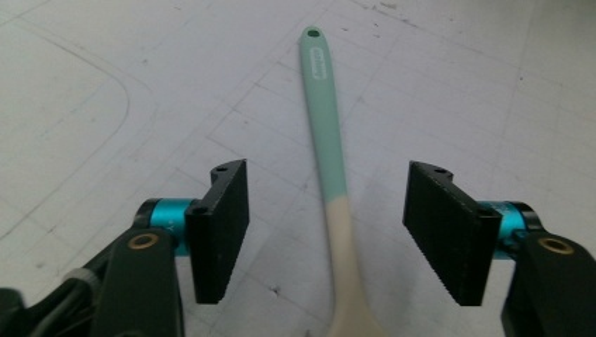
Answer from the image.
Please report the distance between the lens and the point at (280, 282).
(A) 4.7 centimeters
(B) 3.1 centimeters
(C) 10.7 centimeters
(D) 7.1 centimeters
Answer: (C) 10.7 centimeters
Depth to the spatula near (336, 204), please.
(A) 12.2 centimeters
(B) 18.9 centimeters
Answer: (A) 12.2 centimeters
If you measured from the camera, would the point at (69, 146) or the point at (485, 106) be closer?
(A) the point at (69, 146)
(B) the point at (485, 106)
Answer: (A) the point at (69, 146)
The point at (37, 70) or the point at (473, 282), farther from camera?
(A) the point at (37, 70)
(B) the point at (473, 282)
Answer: (A) the point at (37, 70)
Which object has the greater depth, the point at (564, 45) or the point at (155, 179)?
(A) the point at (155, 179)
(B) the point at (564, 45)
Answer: (B) the point at (564, 45)
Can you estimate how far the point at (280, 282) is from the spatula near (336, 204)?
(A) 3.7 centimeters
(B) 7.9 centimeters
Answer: (A) 3.7 centimeters
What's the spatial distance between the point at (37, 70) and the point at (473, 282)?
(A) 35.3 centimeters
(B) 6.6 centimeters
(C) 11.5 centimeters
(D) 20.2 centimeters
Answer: (D) 20.2 centimeters
